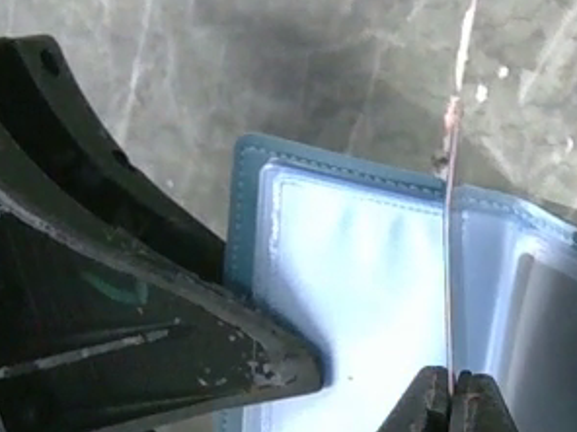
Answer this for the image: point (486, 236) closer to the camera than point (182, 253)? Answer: Yep.
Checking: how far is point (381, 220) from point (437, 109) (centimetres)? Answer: 3.7
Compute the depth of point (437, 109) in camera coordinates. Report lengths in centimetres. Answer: 22.4
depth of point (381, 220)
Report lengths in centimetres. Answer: 20.8
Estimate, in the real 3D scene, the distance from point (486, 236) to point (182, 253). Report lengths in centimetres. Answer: 9.0
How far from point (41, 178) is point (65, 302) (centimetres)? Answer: 3.1
